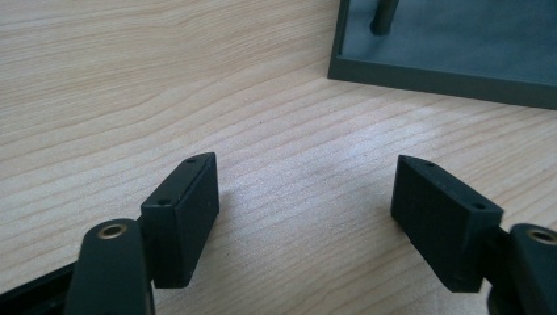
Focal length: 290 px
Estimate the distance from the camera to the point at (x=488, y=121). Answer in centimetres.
13.1 centimeters

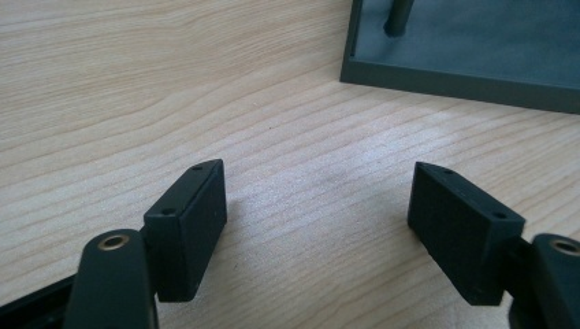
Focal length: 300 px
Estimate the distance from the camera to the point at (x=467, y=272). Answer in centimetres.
6.3 centimeters

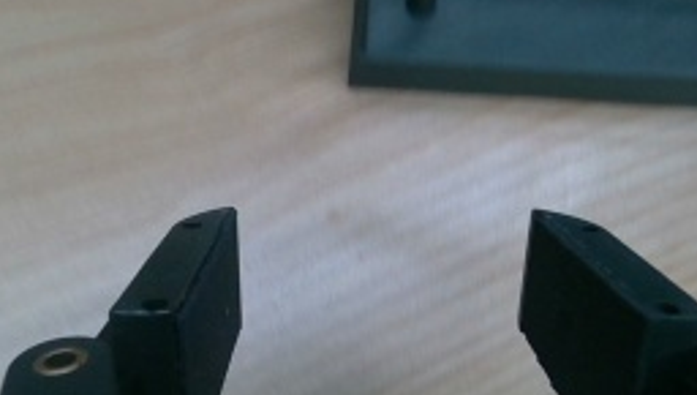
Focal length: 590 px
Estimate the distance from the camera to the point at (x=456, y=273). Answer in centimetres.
15.8 centimeters

